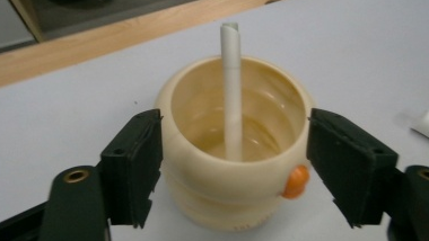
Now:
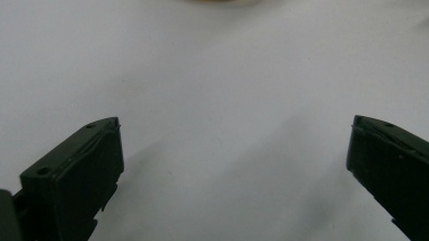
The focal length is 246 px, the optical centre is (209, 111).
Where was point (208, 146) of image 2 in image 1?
out of view
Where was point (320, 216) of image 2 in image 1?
out of view
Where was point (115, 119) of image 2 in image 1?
on the gripper
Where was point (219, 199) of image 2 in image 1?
out of view
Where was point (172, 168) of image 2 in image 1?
out of view
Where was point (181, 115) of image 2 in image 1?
out of view
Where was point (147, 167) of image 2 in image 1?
out of view
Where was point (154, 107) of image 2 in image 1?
out of view
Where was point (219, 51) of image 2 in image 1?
out of view
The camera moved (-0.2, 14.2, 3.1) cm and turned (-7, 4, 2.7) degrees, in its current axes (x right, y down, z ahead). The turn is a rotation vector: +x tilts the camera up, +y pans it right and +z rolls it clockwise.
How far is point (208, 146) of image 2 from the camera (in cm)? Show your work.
Same point in image 1: out of view, so can't triangulate
Estimated depth ≈ 11.9 cm
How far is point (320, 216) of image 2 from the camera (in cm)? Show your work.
Same point in image 1: out of view, so can't triangulate
Estimated depth ≈ 10.5 cm
